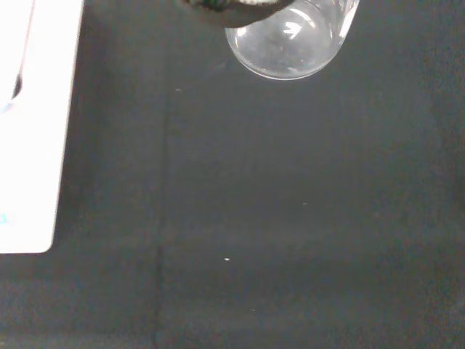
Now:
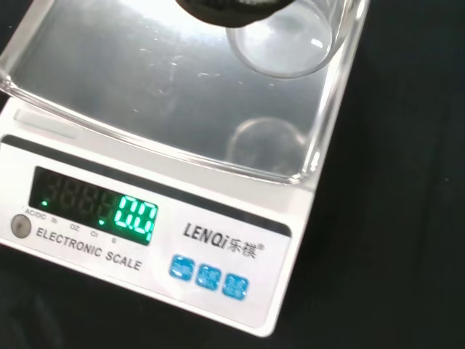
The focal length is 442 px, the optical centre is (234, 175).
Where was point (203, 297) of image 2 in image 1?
out of view
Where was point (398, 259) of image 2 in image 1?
[149, 158]
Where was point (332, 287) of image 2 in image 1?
[98, 195]
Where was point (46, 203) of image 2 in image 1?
out of view
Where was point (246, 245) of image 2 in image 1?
out of view
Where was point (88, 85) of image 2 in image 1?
out of view
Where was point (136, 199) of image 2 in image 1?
out of view
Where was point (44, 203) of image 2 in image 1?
out of view
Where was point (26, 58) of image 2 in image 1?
out of view
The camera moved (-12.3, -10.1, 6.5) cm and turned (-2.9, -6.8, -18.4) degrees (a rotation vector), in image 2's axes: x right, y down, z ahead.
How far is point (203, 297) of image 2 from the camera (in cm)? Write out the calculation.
In image 1: out of view, so can't triangulate
Estimated depth: about 25.7 cm
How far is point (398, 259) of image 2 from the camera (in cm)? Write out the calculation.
In image 1: (149, 158)
Lens distortion: small
Corrected for the turn = (149, 158) rotated by (2.9, 6.8, 18.4) degrees = (214, 119)
Parallax in x = 214 - 398 = -184 px
Pixels from centre = 214 - 234 = -20 px
Depth = (focal length * move right - pixels from centre * move ahead) / parallax = (442 * (-12.3) - (-20) * 6.5) / (-184) = (-5436.6 - (-130)) / (-184) = -5306.6 / (-184) = 28.8 cm
